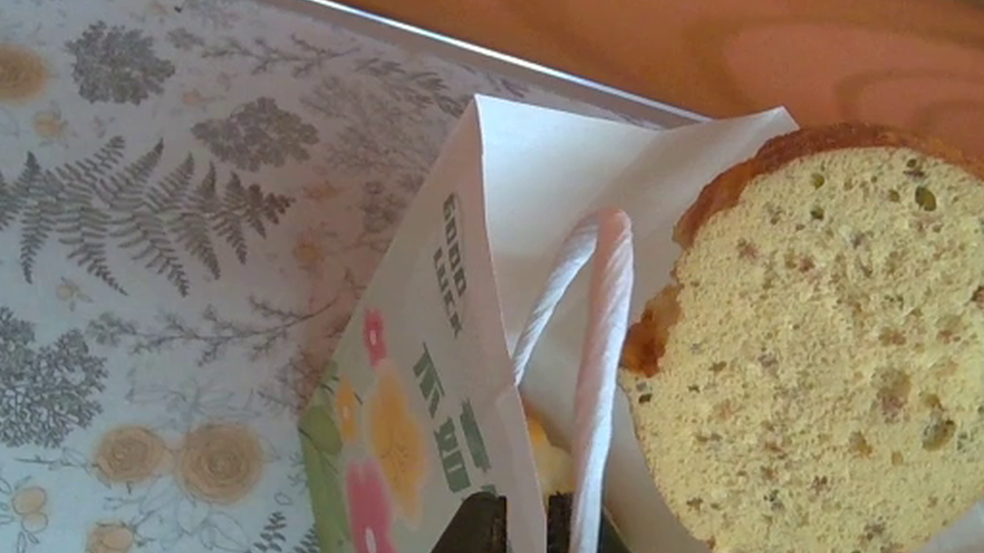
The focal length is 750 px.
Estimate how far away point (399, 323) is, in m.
0.242
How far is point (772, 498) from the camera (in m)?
0.173
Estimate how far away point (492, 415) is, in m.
0.184
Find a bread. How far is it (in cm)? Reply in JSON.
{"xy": [804, 377], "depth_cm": 16.8}
